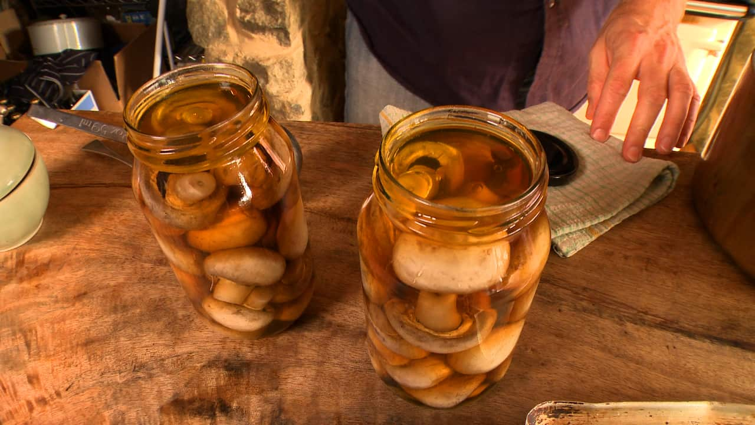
* **the green striped cloth @ column 593, row 179 distance to camera:** 518 mm.
* **the pickled mushroom @ column 448, row 265 distance to camera:** 307 mm.
* **the black jar lid @ column 558, row 158 distance to camera:** 531 mm.
* **the second glass jar of mushrooms @ column 452, row 249 distance to camera:** 308 mm.
* **the jar neck @ column 455, row 215 distance to camera:** 295 mm.
* **point column 637, row 35 distance to camera:** 534 mm.
* **camera depth of point column 573, row 277:** 459 mm.
* **farther object (point column 520, row 94 | point column 407, row 157):** Point column 520, row 94.
